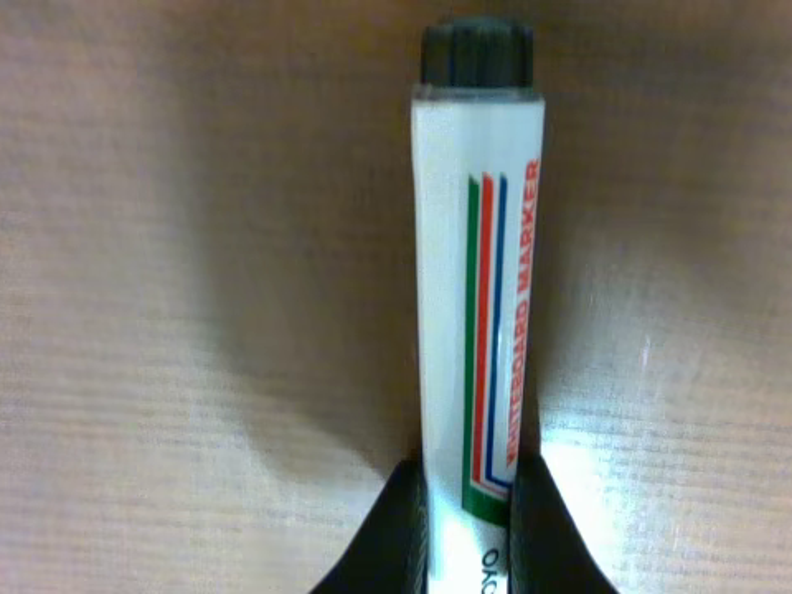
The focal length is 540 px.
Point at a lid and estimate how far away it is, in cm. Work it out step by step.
Pixel: (477, 48)
Edge pixels: (421, 51), (532, 51)
Size in pixels = 532 - 421 = 111 px
Physical size ≈ 1.4 cm
Distance = focal length · physical size / size in pixels = 540 · 1.4 / 111 = 6.8 cm
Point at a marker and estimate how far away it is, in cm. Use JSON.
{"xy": [477, 101], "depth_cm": 5.9}
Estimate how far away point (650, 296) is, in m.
0.083
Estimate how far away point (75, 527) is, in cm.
10.2
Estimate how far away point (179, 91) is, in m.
0.073
